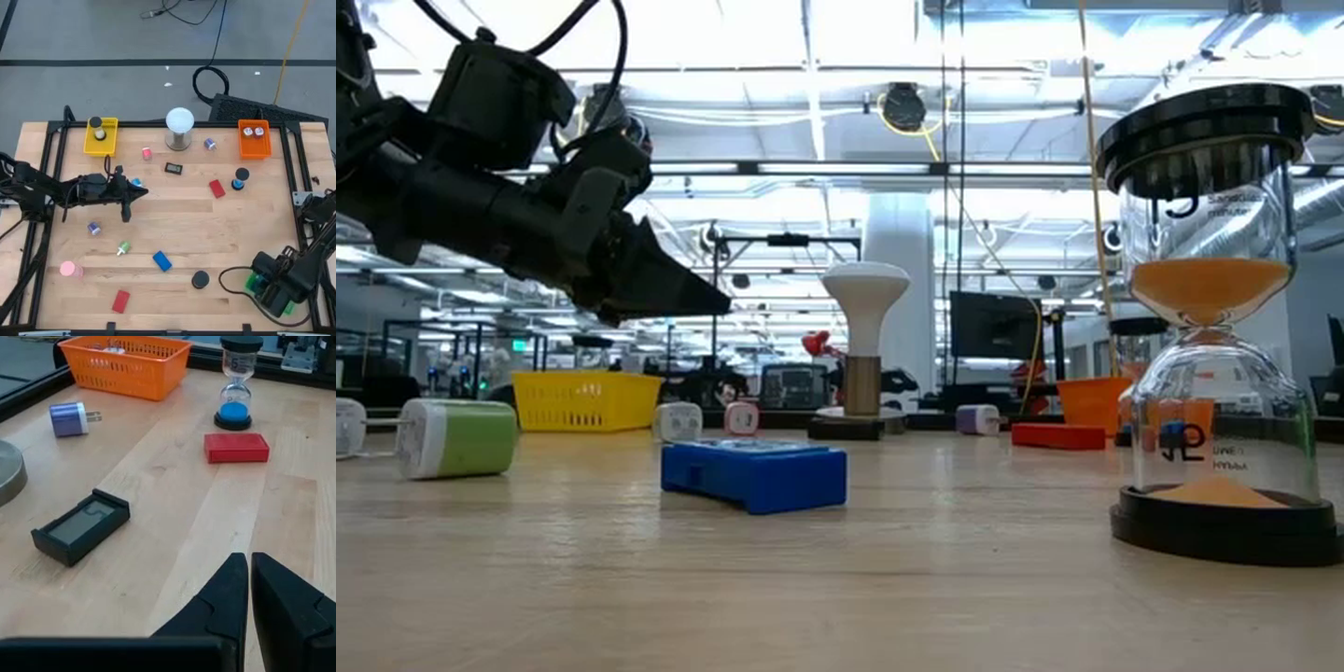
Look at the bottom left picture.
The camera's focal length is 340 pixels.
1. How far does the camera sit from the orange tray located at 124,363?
427 mm
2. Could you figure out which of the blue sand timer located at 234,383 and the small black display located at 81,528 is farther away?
the blue sand timer
